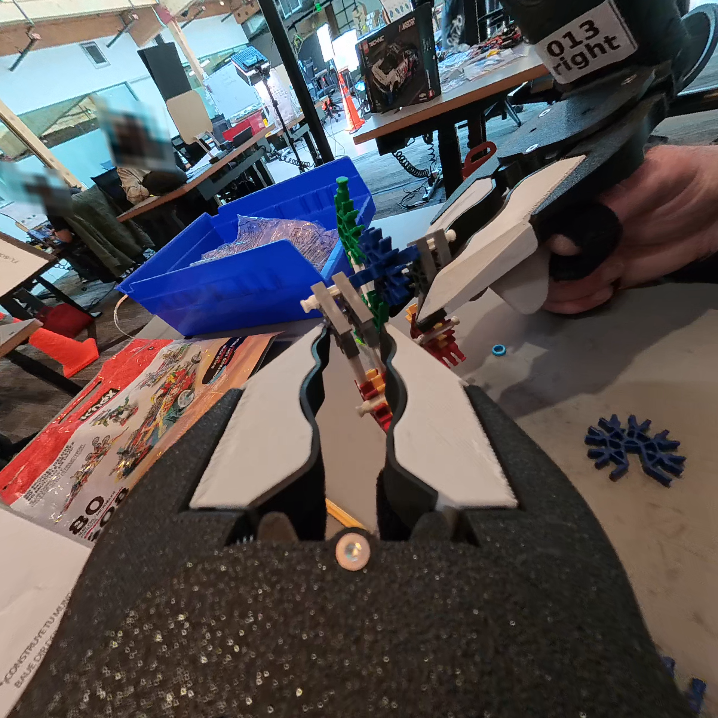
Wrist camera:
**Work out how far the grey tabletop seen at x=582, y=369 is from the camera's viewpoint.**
Looks like 0.197 m.

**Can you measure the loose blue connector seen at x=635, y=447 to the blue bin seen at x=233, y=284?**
I'd say 0.355 m.

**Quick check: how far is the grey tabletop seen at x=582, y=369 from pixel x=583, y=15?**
roughly 0.179 m

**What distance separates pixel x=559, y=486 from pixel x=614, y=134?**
They're about 0.153 m apart.

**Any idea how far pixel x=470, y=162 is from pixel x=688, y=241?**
Close to 1.797 m.

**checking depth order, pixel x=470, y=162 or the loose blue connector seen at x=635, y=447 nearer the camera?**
Looks like the loose blue connector seen at x=635, y=447.

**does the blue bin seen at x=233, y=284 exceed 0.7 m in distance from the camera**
no

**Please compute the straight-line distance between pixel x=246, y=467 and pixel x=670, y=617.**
Around 0.174 m.

